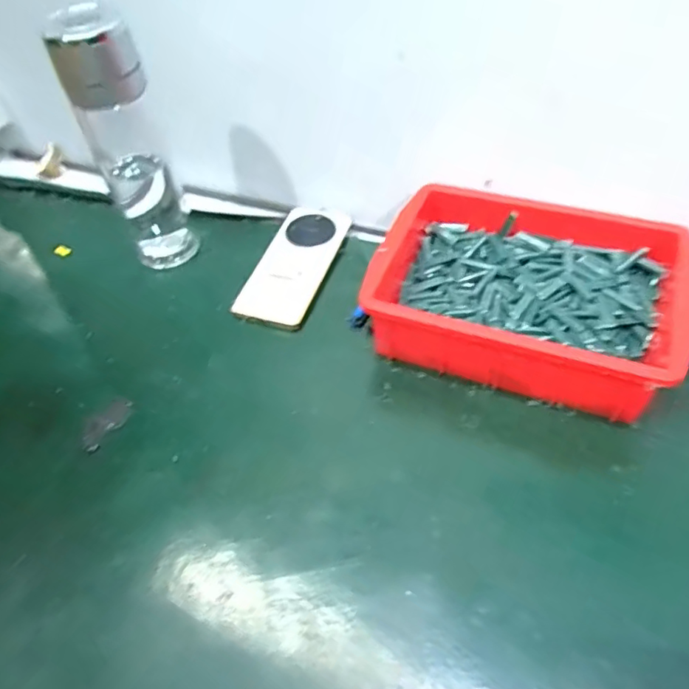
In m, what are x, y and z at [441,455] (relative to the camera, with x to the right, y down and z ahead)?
(0.076, 0.087, 0.424)

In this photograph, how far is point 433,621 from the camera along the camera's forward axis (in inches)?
13.72

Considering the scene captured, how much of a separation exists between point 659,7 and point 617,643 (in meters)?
0.609

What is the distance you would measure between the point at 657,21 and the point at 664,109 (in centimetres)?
9.0

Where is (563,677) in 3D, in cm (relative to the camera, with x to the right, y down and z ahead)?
(13.2, 20.1, 32.5)

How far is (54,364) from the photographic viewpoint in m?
0.509

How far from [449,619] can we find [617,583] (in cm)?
11.5

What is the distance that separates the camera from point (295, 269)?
1.873ft

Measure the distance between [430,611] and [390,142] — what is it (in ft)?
1.579

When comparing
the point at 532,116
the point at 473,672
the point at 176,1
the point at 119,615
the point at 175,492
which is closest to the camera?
the point at 473,672

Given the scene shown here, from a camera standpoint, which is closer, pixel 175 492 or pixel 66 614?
pixel 66 614

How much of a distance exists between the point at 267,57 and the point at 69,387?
376mm

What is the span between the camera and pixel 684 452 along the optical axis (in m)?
0.408

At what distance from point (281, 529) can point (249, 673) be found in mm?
94

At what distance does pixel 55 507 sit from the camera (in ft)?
1.376

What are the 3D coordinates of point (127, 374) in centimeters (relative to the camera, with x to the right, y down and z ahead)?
(-20.0, 2.7, 50.2)

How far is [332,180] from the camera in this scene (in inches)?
24.64

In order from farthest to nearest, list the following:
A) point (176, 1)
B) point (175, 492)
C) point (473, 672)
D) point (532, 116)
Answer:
point (532, 116) → point (176, 1) → point (175, 492) → point (473, 672)

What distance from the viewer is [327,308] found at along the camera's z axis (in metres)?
0.543

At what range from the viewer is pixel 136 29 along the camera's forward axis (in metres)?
0.459

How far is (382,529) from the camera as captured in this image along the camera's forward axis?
39.2cm

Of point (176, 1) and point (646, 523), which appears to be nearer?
point (646, 523)

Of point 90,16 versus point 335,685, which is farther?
point 90,16
